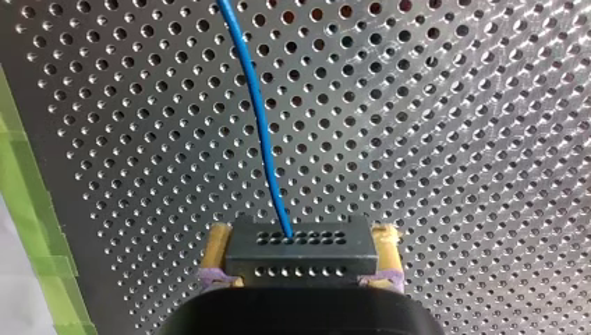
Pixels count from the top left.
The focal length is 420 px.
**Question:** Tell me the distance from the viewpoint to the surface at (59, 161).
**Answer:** around 35.3 cm

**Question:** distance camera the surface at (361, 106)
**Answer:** around 32.9 cm

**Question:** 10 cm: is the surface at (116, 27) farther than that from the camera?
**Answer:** yes

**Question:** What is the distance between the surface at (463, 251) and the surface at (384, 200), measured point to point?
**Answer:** around 9.8 cm

